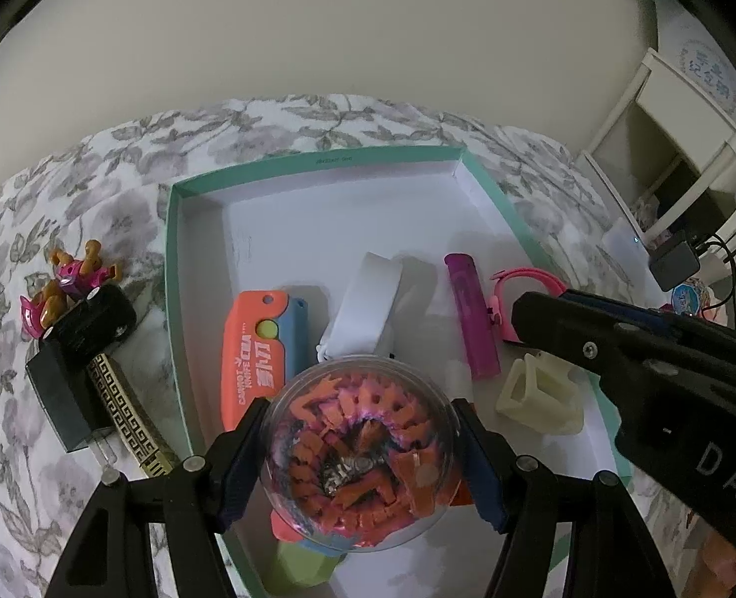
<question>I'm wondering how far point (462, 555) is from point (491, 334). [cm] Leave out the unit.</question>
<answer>13.0</answer>
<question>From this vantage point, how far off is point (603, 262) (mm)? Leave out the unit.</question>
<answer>255</answer>
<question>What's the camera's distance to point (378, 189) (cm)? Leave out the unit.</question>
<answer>22.0</answer>
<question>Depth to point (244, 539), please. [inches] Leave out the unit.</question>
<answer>4.0</answer>
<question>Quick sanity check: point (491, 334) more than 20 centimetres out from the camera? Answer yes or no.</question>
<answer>no</answer>
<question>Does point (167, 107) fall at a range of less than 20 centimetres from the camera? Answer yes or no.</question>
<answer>no</answer>
